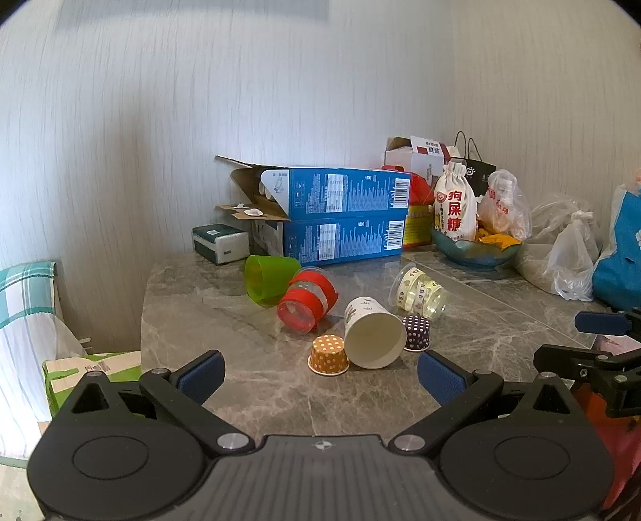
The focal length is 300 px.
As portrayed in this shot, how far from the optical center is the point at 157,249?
0.683m

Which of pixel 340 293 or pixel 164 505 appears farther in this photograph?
pixel 340 293

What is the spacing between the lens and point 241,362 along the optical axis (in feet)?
1.113

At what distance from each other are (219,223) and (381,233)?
416mm

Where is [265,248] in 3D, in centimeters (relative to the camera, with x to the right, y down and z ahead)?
(-12.6, -8.4, 66.5)

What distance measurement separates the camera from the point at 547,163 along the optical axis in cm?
73.9

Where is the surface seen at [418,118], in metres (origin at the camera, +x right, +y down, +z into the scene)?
(0.355, -0.608, 0.923)

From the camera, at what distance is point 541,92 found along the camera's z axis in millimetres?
651

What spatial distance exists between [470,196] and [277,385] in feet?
1.941

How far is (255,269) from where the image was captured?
47.1 cm

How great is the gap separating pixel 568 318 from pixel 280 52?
3.069ft

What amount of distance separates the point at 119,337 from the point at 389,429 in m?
0.777

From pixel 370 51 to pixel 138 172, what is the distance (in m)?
0.790

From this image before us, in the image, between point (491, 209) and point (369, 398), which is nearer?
point (369, 398)

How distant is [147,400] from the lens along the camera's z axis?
0.258ft

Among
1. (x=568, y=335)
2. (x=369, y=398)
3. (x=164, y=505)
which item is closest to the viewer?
(x=164, y=505)

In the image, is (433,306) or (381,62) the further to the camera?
(381,62)

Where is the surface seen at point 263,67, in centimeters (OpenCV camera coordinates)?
(-15.3, -57.8, 63.1)

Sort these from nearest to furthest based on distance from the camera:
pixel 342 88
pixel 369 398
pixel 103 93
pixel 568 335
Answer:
pixel 369 398 → pixel 568 335 → pixel 103 93 → pixel 342 88

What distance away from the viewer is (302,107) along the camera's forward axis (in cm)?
72.9

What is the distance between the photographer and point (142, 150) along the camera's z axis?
1.889 feet

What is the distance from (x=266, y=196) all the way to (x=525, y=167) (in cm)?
89.0

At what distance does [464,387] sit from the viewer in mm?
94
